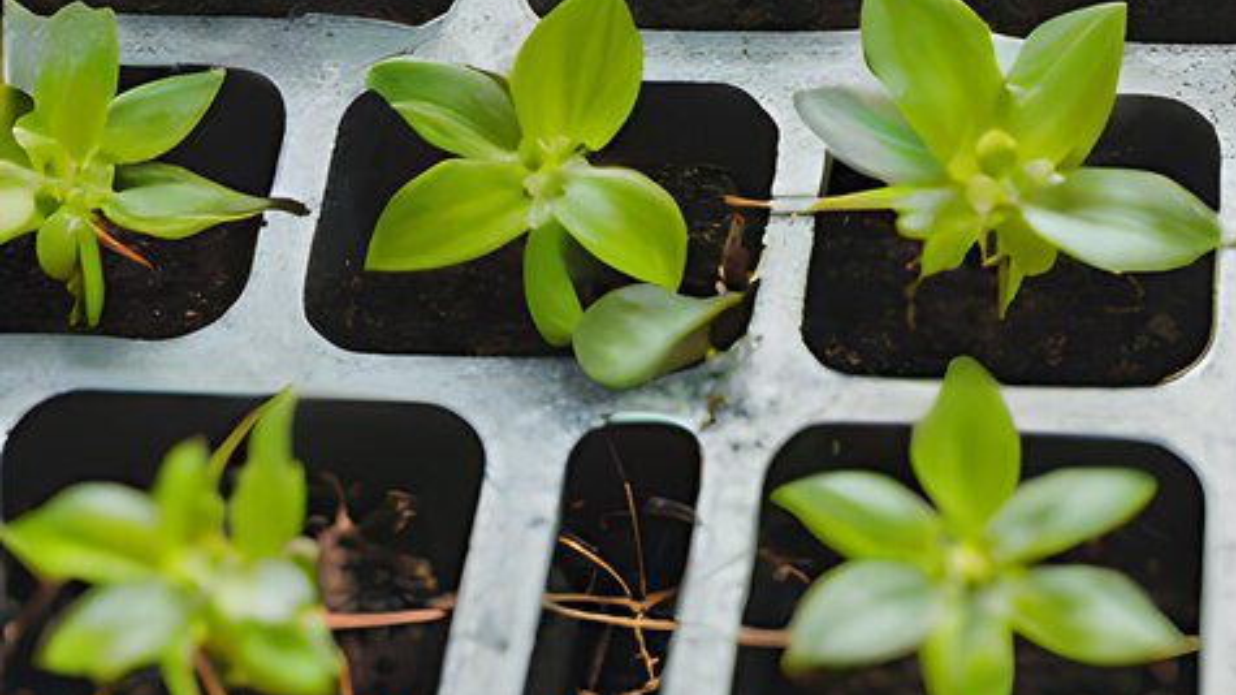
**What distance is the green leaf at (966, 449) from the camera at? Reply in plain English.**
Relative to the camera, the green leaf at (966, 449) sits at a depth of 341 millimeters.

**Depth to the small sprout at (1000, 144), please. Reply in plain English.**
From where the picture was taken, the small sprout at (1000, 144) is about 359 millimeters away.

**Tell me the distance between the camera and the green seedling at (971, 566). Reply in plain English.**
The photo places the green seedling at (971, 566) at a depth of 336 millimeters.

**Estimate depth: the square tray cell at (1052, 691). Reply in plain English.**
In this image, the depth of the square tray cell at (1052, 691) is roughly 359 millimeters.

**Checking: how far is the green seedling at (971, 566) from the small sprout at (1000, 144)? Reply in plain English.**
Measured point to point, the green seedling at (971, 566) and the small sprout at (1000, 144) are 47 millimeters apart.

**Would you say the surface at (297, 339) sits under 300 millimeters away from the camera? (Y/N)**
N

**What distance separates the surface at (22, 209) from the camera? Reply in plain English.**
In this image, the depth of the surface at (22, 209) is roughly 367 millimeters.

